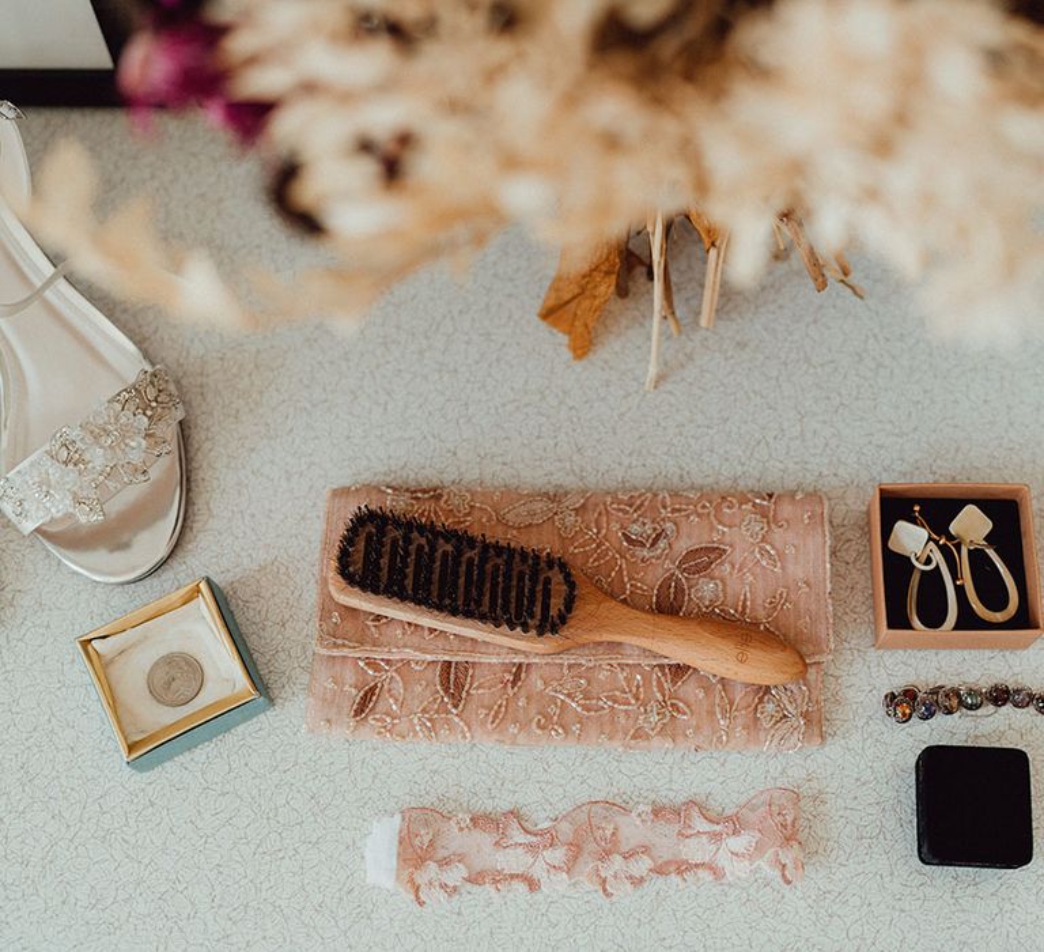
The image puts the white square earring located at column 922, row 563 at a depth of 74 centimetres.
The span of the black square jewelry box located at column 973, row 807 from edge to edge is 5 centimetres.
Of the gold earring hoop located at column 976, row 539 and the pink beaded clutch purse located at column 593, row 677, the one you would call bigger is the pink beaded clutch purse.
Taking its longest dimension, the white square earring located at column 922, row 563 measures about 5 centimetres.
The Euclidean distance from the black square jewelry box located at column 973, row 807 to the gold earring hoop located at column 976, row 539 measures 11 centimetres.
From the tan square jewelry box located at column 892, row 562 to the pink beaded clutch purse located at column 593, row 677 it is 14 centimetres.
